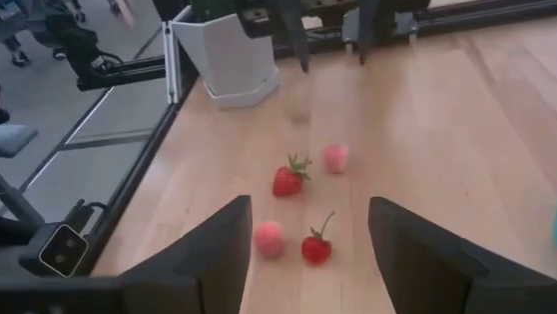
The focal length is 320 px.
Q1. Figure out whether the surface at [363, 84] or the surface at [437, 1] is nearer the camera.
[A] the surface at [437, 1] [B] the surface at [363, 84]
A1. [B]

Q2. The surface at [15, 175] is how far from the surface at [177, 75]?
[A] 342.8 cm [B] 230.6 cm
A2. [B]

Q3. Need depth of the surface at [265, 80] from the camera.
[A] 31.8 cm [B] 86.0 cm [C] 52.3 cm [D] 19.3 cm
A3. [C]

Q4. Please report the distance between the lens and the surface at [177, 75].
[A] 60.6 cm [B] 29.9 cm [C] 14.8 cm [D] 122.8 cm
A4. [A]

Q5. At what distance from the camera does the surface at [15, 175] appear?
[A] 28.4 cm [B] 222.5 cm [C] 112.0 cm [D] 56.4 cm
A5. [B]

